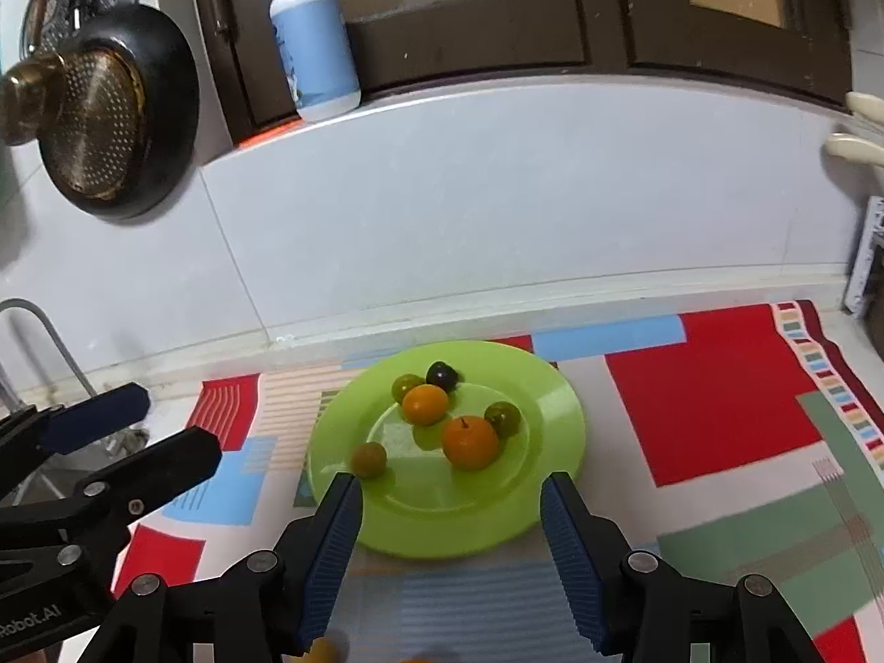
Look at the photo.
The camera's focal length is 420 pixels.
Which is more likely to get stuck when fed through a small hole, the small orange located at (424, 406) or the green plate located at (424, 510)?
The green plate
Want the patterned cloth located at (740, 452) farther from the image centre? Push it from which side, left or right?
Left
